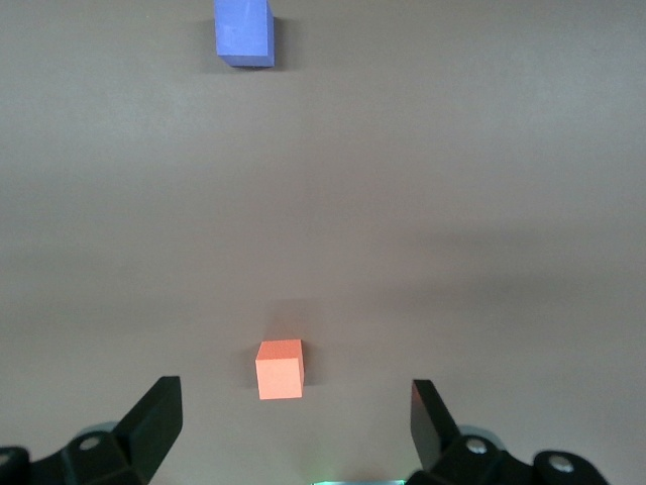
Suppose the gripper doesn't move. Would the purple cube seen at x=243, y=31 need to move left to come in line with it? Nope.
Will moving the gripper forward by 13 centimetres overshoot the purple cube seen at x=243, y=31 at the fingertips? Nope.
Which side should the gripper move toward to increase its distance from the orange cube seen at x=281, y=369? Right.
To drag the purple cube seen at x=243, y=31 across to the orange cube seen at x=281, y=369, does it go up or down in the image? Down.
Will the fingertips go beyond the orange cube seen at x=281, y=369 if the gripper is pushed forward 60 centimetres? Yep.
